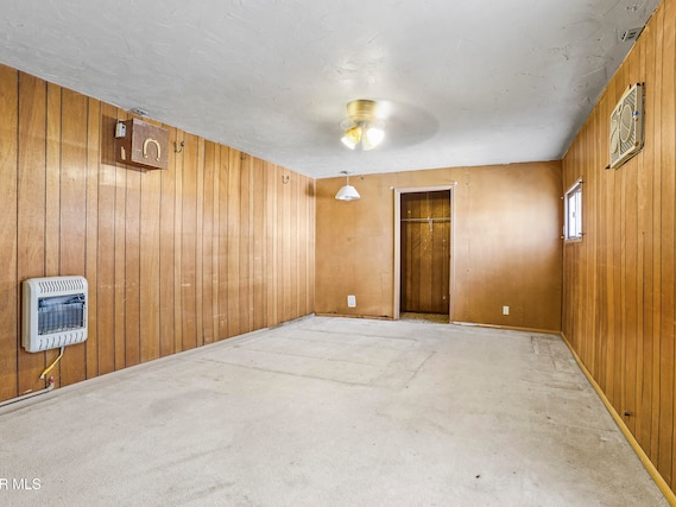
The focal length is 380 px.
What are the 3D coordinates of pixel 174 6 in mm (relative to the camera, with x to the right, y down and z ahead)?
(-818, -1234, 1873)

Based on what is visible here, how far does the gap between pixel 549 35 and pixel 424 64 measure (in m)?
0.71

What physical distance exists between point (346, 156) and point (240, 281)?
6.81 ft

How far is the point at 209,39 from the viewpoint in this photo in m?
2.16

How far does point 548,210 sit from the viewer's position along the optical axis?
4925 millimetres

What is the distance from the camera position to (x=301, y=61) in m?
2.40

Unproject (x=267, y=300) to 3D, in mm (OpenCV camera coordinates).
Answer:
(-959, 650, 5134)

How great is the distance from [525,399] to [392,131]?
265cm

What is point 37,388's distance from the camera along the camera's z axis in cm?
266

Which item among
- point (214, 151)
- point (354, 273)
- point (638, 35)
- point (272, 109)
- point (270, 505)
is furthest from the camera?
point (354, 273)

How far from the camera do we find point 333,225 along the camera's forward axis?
6246mm

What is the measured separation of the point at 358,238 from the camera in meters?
6.09

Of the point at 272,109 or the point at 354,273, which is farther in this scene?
the point at 354,273

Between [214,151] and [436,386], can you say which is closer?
[436,386]

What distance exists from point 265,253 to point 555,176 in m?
3.96

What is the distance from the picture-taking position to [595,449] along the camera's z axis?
2.05 m

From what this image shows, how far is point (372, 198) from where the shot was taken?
19.7 feet

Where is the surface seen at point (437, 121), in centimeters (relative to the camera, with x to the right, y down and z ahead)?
(93, -123, 350)

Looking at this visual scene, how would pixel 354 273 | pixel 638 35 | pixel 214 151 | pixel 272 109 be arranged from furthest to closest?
1. pixel 354 273
2. pixel 214 151
3. pixel 272 109
4. pixel 638 35

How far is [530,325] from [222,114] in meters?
4.57

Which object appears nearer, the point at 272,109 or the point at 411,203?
the point at 272,109

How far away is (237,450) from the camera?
2.02 meters

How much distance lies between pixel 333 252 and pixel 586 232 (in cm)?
372
